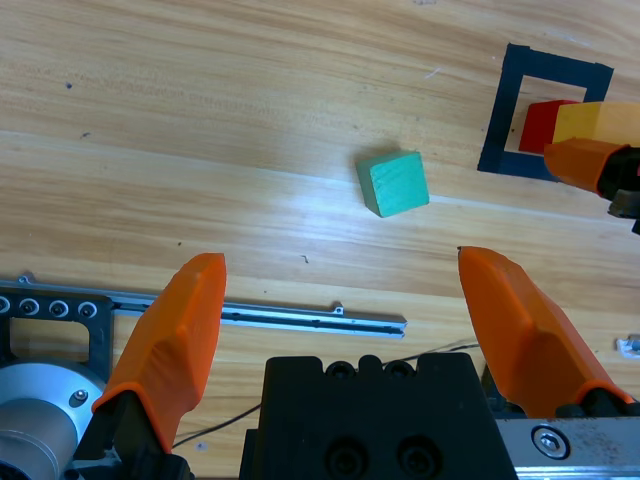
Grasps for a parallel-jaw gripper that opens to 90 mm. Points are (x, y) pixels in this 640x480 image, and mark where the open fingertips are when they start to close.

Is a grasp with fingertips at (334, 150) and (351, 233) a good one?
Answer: No

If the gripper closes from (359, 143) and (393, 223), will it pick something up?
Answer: Yes

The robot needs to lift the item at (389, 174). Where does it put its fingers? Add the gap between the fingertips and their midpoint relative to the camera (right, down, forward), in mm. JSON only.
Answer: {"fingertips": [[369, 133], [400, 224]], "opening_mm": 80, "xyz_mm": [54, -51, 320]}

